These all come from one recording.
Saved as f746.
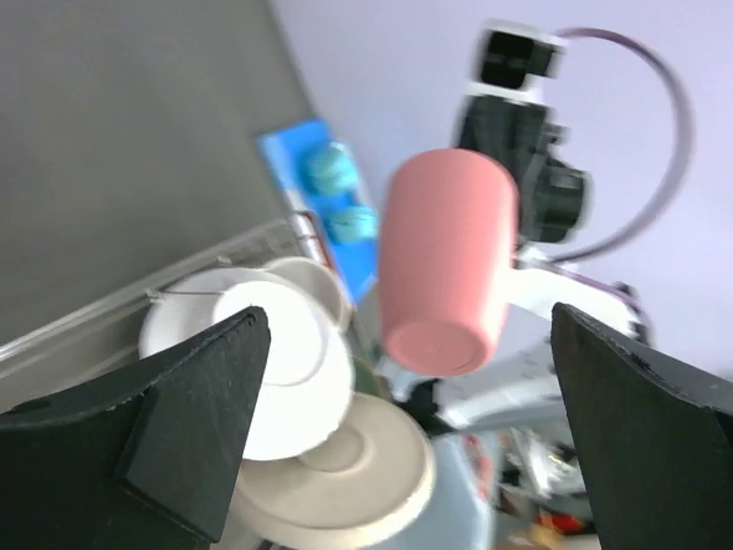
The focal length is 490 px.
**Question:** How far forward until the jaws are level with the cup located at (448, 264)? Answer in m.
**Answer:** 0.059 m

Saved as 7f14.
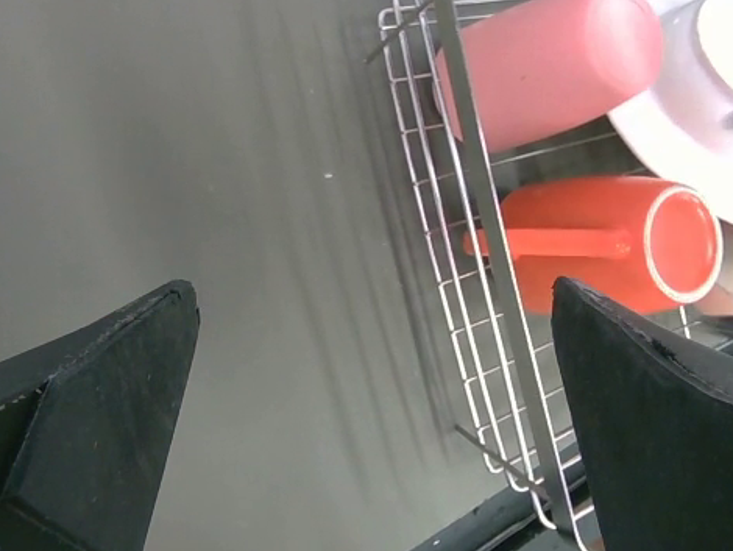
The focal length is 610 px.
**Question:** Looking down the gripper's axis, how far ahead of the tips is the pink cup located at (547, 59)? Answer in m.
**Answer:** 0.159 m

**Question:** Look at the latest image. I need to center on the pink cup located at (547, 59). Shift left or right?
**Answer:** right

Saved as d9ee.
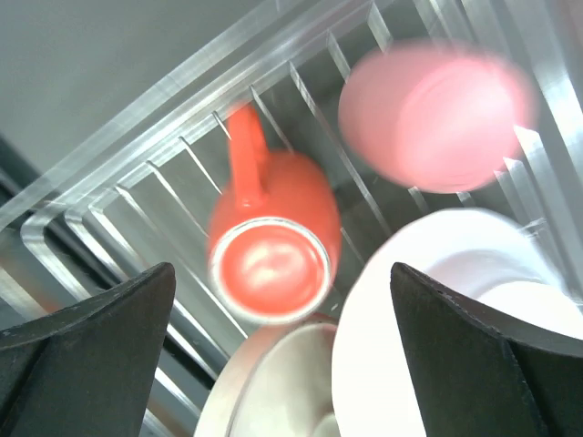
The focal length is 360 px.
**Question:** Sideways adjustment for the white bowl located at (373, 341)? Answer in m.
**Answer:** 0.054 m to the right

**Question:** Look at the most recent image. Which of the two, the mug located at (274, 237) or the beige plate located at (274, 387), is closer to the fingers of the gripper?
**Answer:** the mug

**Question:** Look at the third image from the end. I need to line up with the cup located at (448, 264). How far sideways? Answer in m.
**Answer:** 0.019 m to the right

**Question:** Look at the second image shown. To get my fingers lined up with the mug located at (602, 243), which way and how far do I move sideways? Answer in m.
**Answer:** 0.109 m to the right

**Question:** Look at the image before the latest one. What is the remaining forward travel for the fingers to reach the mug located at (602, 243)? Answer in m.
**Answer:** 0.095 m

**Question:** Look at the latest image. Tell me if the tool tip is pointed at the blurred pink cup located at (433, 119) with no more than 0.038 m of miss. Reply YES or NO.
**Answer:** NO

